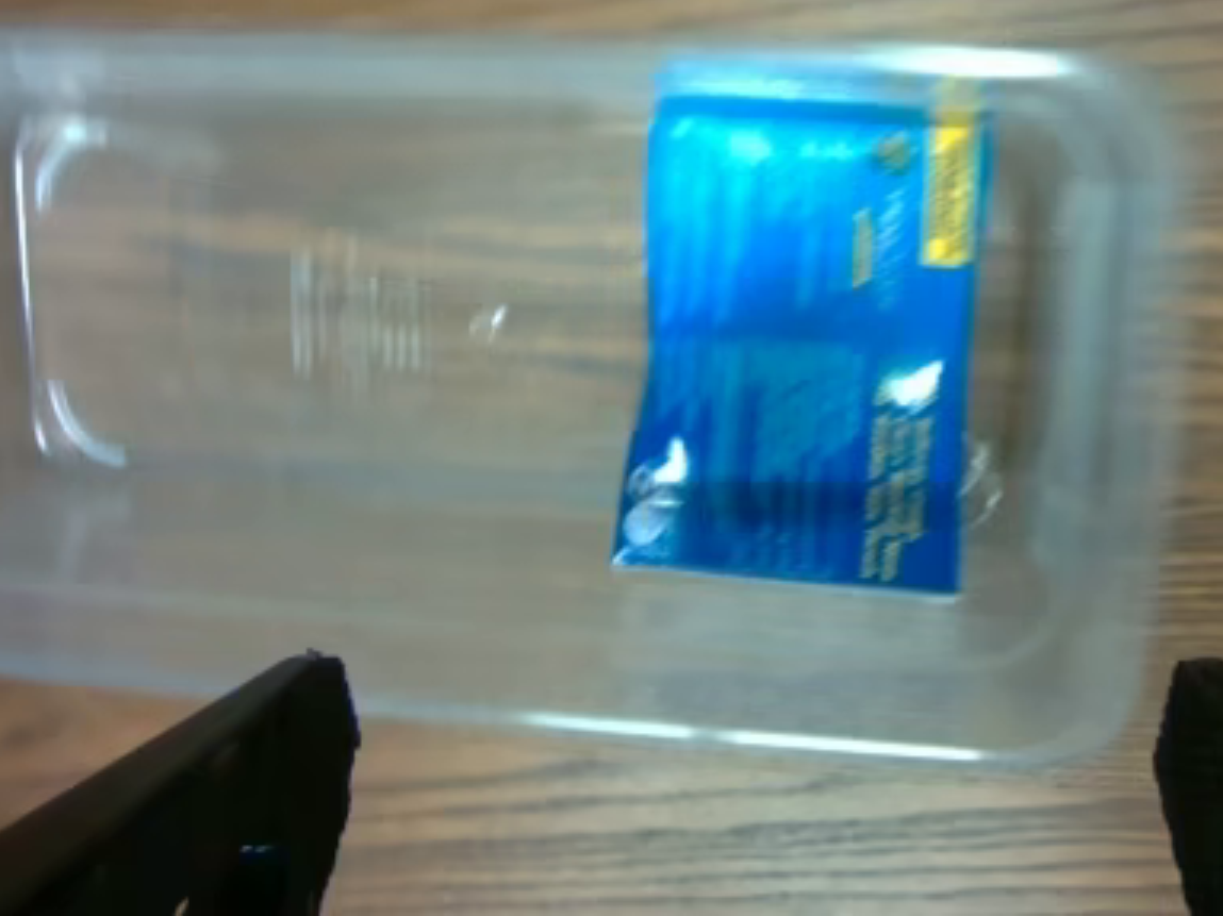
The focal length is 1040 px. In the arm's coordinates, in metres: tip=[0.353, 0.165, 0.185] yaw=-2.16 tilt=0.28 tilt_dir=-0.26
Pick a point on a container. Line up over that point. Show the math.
Container: at (209, 375)
Where the gripper would land: (803, 381)
Gap right in the image ≈ -0.180 m
Gap up in the image ≈ -0.013 m
Image right, in the arm's axes = (cos(yaw), sin(yaw)) = (cos(-2.16), sin(-2.16)) = (-0.556, -0.831)
Image up, in the arm's axes = (-sin(yaw), cos(yaw)) = (0.831, -0.556)
Move = gap right · image right + gap up · image up = -0.180 · (-0.556, -0.831) + (-0.013) · (0.831, -0.556) = (0.089, 0.157) m
New position = tip + move = (0.353, 0.165) + (0.089, 0.157) = (0.442, 0.322) m
Length of the move = √(0.089² + 0.157²) = 0.180 m
Lined up already (within 0.02 m)? 0.180 ≥ 0.02, so no
